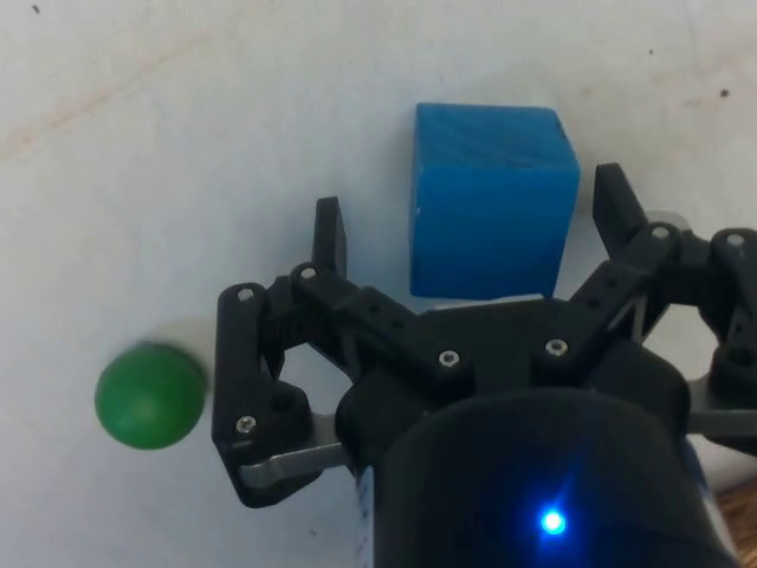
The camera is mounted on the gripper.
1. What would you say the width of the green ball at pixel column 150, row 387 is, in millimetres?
About 43 mm
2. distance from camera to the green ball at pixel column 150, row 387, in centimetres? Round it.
About 29 cm
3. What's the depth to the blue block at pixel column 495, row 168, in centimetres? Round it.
About 21 cm
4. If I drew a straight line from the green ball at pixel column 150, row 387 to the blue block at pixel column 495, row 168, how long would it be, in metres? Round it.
About 0.17 m
